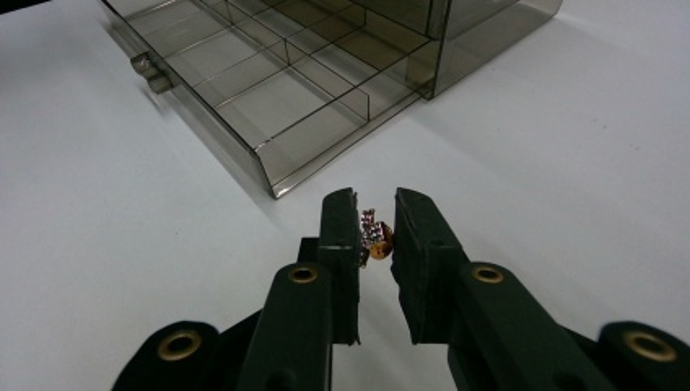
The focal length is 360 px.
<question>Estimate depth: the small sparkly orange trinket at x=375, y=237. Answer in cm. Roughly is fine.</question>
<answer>approx. 9 cm</answer>
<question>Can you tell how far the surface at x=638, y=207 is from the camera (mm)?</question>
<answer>approx. 150 mm</answer>
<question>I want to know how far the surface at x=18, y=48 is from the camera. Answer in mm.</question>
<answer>approx. 260 mm</answer>
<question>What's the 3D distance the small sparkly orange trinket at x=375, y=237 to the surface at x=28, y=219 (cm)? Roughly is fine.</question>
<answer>approx. 17 cm</answer>
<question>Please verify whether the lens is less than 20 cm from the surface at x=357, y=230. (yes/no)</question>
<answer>yes</answer>
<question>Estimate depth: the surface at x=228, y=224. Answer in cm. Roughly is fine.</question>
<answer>approx. 16 cm</answer>
